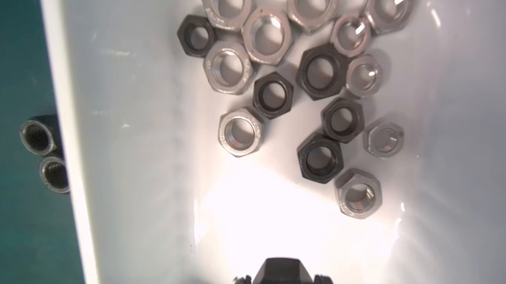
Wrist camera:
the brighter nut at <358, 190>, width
2.5 centimetres.
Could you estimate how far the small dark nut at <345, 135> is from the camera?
12.4 centimetres.
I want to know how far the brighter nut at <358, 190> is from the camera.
13.3 centimetres.
